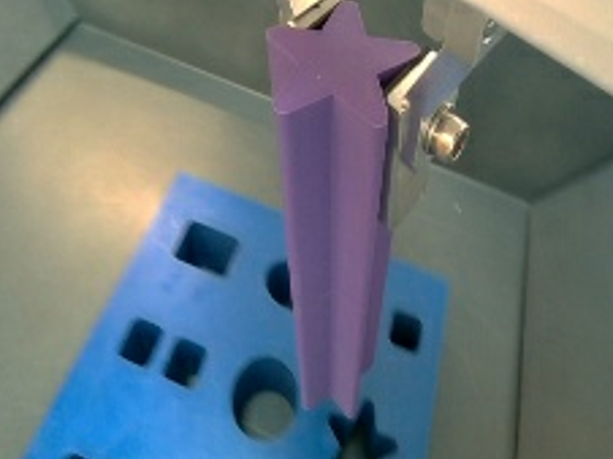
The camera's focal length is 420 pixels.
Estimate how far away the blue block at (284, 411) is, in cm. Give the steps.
True span: about 23.5 cm
Endpoints: (67, 384), (430, 430)
Span in the image = sqrt((430 - 67)^2 + (430 - 384)^2) = 366 px
Depth = focal length * true span / span in the image = 420 * 23.5 / 366 = 27.0 cm
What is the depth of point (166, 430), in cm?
26.1
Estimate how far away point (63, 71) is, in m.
0.463
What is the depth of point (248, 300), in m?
0.306
